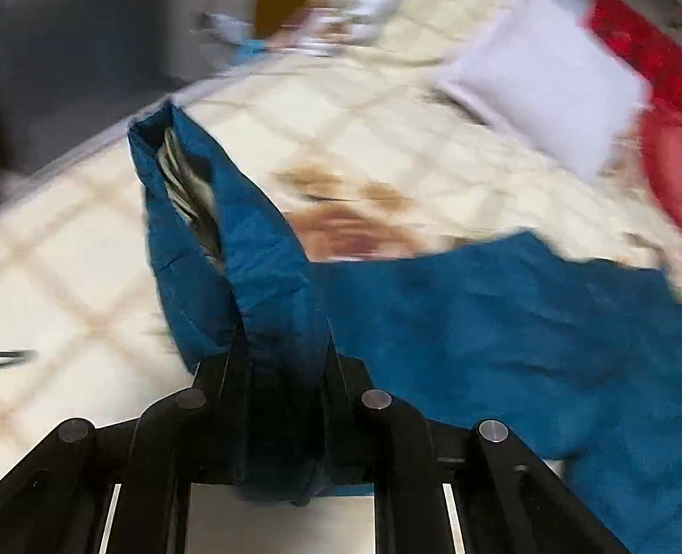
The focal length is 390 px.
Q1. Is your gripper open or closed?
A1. Closed on some fabric.

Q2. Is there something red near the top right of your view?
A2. Yes, there is.

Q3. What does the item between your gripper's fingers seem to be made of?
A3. It seems to be made of fabric.

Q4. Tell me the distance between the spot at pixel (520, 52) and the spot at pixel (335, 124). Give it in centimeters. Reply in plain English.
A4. I'd say 43.7 cm.

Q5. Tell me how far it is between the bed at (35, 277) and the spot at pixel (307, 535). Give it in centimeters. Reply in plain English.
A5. About 25.7 cm, straight-line.

